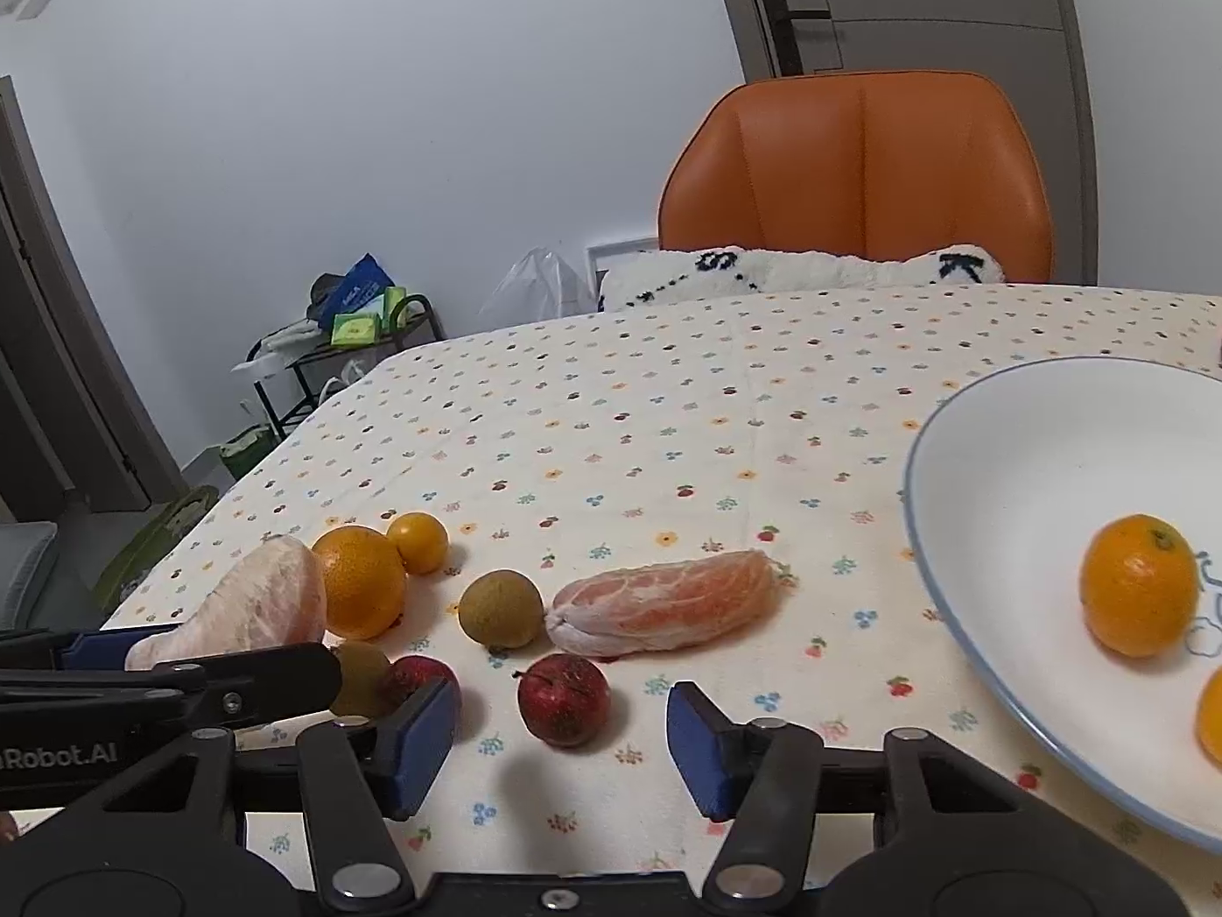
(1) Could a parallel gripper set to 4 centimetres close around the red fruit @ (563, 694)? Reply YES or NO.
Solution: YES
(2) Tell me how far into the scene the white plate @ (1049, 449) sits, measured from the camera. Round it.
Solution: 19 centimetres
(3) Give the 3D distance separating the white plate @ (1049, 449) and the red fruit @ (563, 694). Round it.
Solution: 19 centimetres
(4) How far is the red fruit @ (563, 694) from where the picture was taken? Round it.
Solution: 17 centimetres
